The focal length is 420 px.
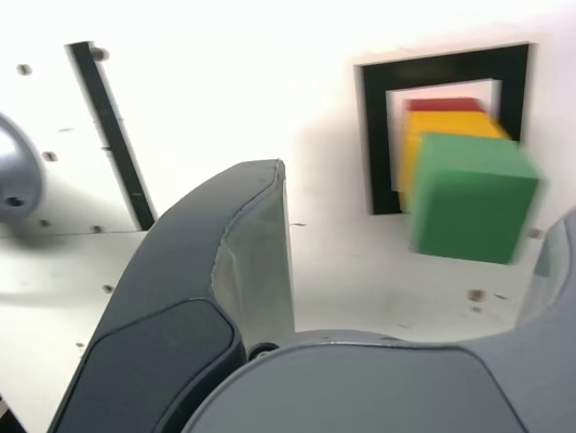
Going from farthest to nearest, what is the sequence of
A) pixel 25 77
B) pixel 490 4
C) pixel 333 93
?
pixel 25 77 > pixel 333 93 > pixel 490 4

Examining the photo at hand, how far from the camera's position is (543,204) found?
0.926ft

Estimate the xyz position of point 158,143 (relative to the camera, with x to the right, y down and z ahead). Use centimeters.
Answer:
(-9.5, -5.4, 30.5)

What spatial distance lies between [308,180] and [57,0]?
20.3cm

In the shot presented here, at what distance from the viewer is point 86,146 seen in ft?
1.038

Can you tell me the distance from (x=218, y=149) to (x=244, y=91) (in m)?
0.048

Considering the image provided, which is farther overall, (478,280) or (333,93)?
(478,280)

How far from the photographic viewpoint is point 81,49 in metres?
0.277

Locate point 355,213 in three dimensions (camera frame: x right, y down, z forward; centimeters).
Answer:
(4.9, -0.2, 30.9)

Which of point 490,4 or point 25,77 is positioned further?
point 25,77

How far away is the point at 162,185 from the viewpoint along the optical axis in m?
0.324

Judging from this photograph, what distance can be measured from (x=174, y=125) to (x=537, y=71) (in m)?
0.231

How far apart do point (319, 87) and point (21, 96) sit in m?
0.221

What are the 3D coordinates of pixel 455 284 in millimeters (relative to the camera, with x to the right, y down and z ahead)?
(128, 52, 326)

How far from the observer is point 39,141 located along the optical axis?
32.1 centimetres

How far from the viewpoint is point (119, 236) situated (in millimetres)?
357

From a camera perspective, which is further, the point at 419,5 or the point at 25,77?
the point at 25,77

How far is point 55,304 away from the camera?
16.47 inches

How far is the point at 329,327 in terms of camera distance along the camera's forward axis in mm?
371

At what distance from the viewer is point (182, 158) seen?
12.14 inches

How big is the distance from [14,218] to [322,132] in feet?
0.887

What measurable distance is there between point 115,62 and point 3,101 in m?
0.103

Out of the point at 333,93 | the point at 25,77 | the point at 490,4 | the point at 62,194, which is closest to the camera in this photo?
the point at 490,4
